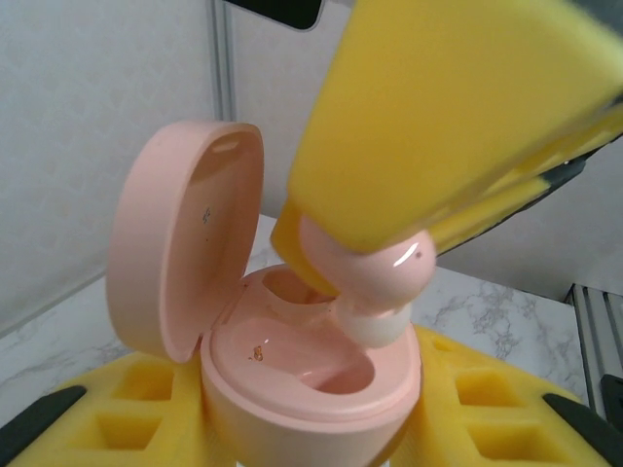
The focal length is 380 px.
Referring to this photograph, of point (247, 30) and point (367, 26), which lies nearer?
point (367, 26)

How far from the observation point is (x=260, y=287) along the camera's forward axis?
85 millimetres

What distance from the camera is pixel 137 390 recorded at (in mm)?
66

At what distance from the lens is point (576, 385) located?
475 millimetres

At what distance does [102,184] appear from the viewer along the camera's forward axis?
612mm

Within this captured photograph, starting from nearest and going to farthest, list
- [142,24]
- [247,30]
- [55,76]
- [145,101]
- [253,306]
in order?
[253,306]
[55,76]
[142,24]
[145,101]
[247,30]

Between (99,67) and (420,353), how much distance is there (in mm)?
639

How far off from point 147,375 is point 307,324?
0.030 m

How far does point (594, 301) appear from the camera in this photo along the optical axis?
625mm

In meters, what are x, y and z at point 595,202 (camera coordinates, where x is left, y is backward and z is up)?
(-0.452, -0.595, 0.047)

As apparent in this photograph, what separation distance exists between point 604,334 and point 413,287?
2.217 feet

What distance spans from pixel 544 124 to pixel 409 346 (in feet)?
0.141

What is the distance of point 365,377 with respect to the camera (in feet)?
0.200

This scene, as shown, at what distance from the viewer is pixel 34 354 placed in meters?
0.481

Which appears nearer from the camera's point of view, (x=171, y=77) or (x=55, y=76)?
(x=55, y=76)

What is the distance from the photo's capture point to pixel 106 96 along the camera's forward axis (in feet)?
1.885

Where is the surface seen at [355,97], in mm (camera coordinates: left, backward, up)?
(-5, -44, 16)

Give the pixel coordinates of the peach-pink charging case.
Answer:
(292, 389)
